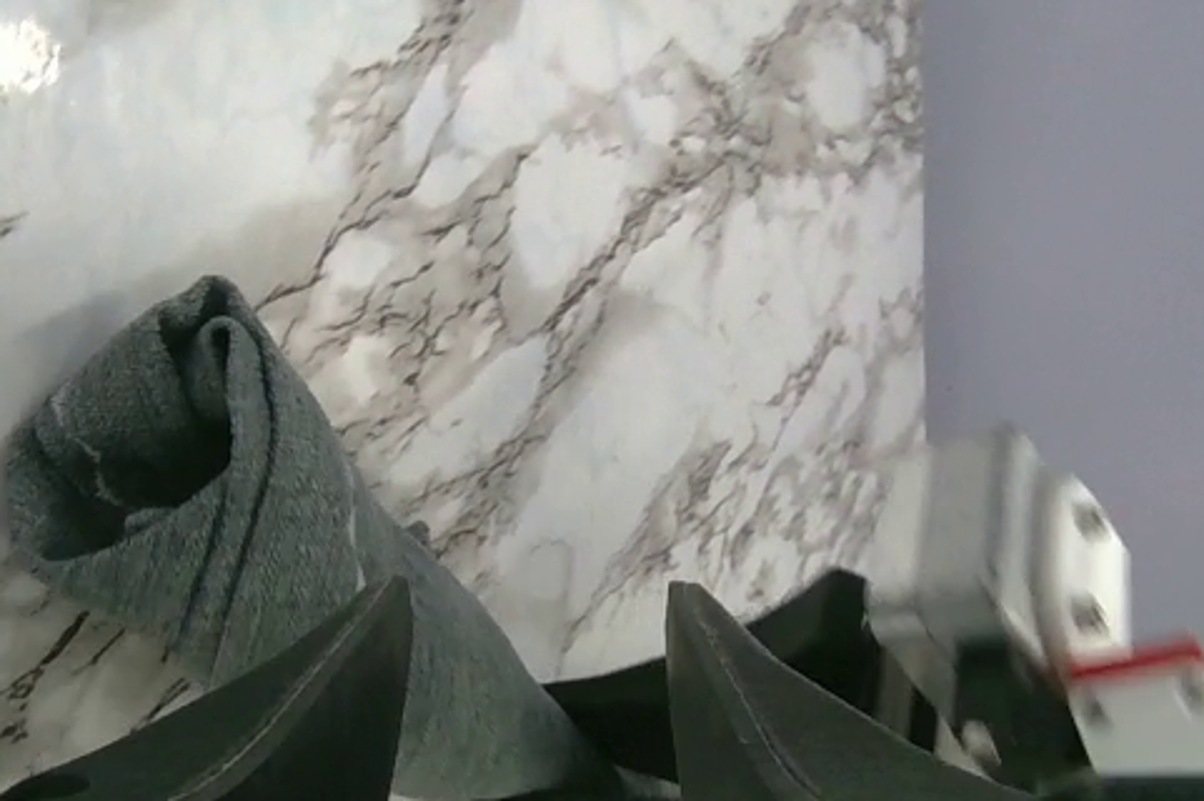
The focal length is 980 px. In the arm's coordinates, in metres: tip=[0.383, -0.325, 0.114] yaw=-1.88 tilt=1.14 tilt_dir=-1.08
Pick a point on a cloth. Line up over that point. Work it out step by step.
Cloth: pixel (188, 496)
Going straight down, the gripper lands at: (300, 554)
Offset right in the picture ≈ -0.004 m
Offset up in the picture ≈ 0.009 m
Picture right, in the arm's axes = (cos(yaw), sin(yaw)) = (cos(-1.88), sin(-1.88)) = (-0.304, -0.953)
Picture up, in the arm's axes = (-sin(yaw), cos(yaw)) = (0.953, -0.304)
Move = offset right × picture right + offset up × picture up = -0.004 × (-0.304, -0.953) + 0.009 × (0.953, -0.304) = (0.010, 0.001) m
Target = tip + move = (0.383, -0.325) + (0.010, 0.001) = (0.393, -0.324) m
Distance to move = √(0.010² + 0.001²) = 0.010 m
Lined up already (within 0.02 m)? 0.010 < 0.02, so yes
